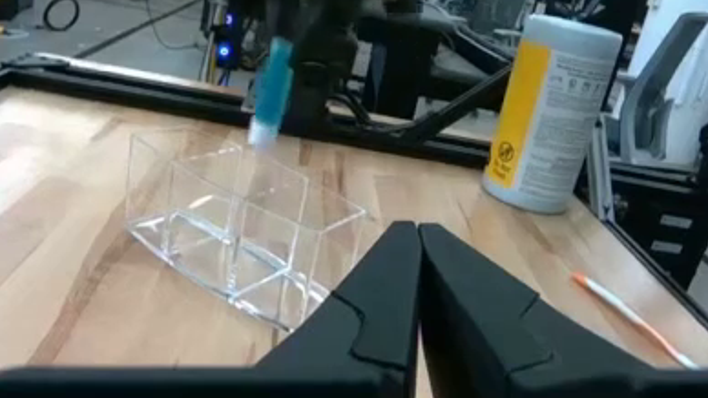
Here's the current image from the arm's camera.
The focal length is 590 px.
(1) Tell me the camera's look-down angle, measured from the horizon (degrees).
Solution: 29
